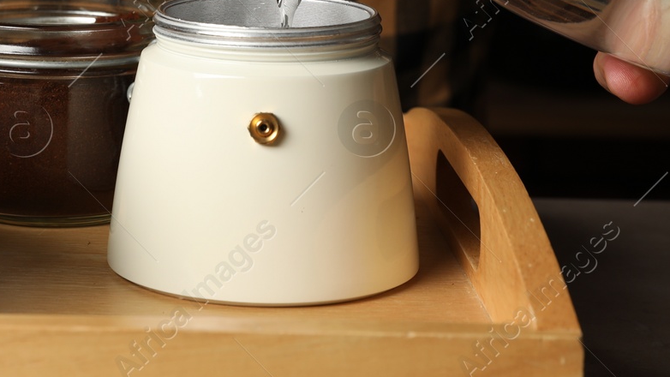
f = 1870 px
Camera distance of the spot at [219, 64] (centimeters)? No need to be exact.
55 cm
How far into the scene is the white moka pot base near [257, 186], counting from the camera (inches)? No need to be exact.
22 in
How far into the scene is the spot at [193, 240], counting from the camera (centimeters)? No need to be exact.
56 cm
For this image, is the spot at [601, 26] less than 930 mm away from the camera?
Yes
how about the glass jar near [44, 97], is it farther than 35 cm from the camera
Yes
